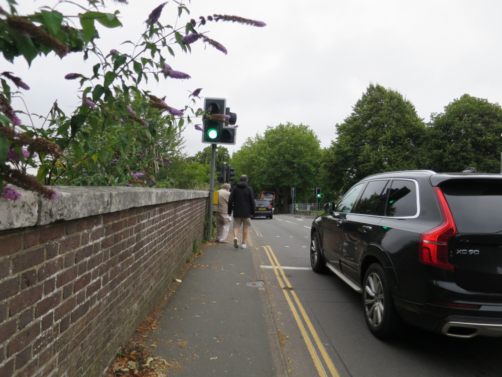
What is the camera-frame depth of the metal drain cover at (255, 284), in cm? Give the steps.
Edges: (245, 284), (263, 284)
Actual span across the line of sight ≈ 30.6 cm
Span in the image = 263 − 245 = 18 px
Focal length ≈ 350 px
Depth = focal length × actual span / span in the image = 350 × 30.6 / 18 = 595.0 cm
